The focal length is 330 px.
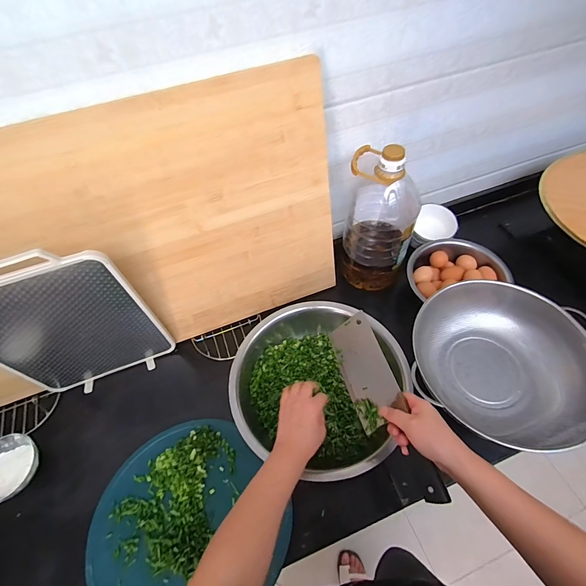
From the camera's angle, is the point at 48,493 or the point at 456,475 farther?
the point at 48,493

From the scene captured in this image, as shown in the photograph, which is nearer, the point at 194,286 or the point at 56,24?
the point at 56,24

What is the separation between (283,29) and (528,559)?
0.746m

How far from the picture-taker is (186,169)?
0.554 metres

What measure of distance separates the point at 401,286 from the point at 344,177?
325 mm

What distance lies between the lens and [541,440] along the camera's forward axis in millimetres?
538

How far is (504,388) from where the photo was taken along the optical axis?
25.92 inches

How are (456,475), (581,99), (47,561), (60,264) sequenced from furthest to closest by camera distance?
(581,99) > (47,561) > (60,264) > (456,475)

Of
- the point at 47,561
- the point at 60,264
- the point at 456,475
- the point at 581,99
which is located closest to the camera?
the point at 456,475

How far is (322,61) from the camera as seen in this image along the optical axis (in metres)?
0.550

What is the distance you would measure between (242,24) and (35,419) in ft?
2.835

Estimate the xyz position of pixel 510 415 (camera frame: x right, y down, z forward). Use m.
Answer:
(0.382, 0.215, 0.574)

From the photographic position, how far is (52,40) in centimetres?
41.2

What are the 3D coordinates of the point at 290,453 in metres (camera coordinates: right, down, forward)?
(-0.003, 0.228, 0.468)

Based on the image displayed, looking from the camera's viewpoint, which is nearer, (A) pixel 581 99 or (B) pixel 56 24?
(B) pixel 56 24

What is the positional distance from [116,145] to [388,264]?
0.598m

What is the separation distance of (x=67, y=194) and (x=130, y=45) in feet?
0.768

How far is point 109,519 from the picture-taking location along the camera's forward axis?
23.55 inches

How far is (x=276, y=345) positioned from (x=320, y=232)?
10.71 inches

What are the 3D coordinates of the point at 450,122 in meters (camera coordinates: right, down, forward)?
(0.363, -0.392, 0.754)

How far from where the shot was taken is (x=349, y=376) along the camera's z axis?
0.555m

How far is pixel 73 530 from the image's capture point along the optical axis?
0.693 meters

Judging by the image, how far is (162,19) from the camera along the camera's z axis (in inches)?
17.08
